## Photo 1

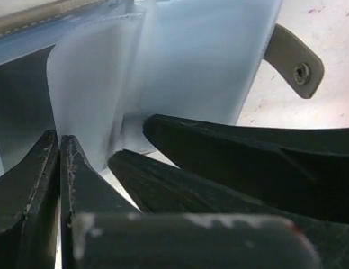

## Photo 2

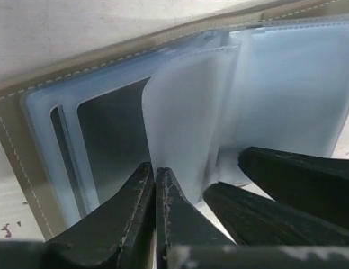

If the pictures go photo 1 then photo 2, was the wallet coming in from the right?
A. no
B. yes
A
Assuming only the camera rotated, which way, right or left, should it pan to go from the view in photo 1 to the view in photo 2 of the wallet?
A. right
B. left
B
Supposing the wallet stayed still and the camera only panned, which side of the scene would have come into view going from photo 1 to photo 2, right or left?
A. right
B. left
B
